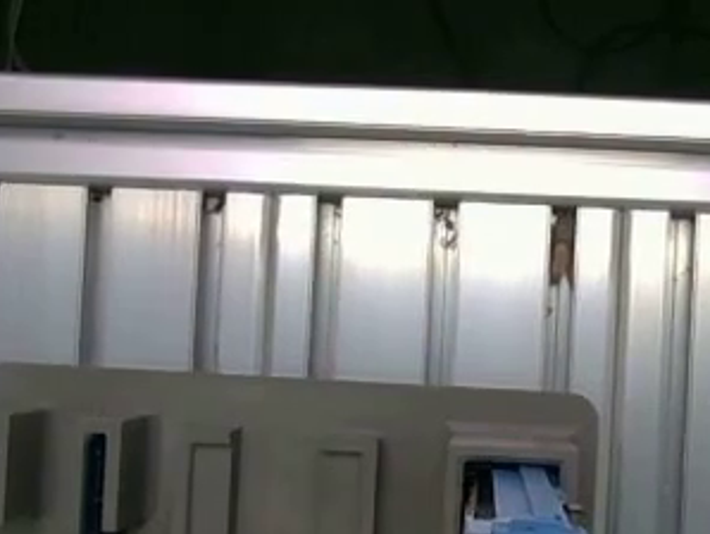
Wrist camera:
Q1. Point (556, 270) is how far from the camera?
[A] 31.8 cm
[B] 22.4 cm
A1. [A] 31.8 cm

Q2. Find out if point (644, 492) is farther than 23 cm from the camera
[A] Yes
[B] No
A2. [A] Yes

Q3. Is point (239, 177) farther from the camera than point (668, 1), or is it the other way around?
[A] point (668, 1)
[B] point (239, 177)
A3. [A] point (668, 1)

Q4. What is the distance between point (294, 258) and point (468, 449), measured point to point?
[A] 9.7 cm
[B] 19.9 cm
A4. [A] 9.7 cm

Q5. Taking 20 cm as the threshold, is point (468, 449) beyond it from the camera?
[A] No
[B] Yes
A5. [B] Yes

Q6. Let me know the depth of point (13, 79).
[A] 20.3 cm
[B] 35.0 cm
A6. [B] 35.0 cm

